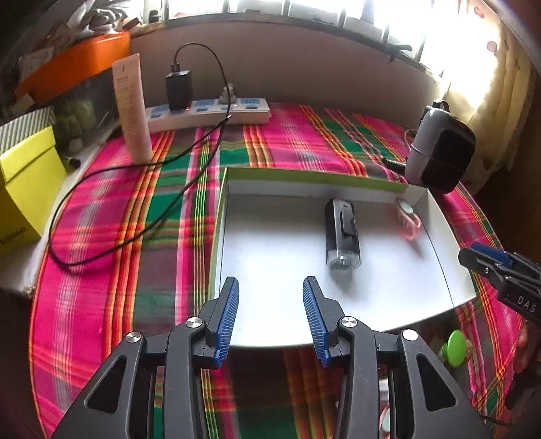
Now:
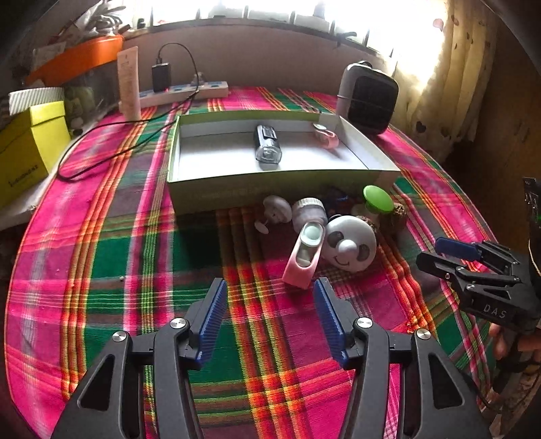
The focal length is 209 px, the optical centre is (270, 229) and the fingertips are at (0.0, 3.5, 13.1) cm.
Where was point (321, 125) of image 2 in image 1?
[406, 202]
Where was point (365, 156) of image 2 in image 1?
[445, 260]
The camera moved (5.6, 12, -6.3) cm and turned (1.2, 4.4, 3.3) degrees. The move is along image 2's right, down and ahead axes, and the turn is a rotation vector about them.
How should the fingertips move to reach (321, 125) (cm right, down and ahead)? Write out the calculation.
Match in image 1: (406, 202)
Lens distortion: too large to triangulate
Depth: about 26.8 cm
Right of the camera: about 7.3 cm
Down from the camera: about -15.1 cm
Offset = (right, down, depth) - fingertips = (7.3, -15.1, 26.8) - (0.0, 3.5, 13.1) = (7.3, -18.6, 13.7) cm
Would the fingertips close on that exact spot? no
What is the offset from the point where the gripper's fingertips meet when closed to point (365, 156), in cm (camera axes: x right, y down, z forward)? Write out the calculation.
Match in image 1: (445, 260)
Lens distortion: too large to triangulate
Depth: about 25.4 cm
Right of the camera: about 13.0 cm
Down from the camera: about -10.0 cm
Offset = (right, down, depth) - fingertips = (13.0, -10.0, 25.4) - (0.0, 3.5, 13.1) = (13.0, -13.5, 12.3) cm
Would the fingertips close on that exact spot? no
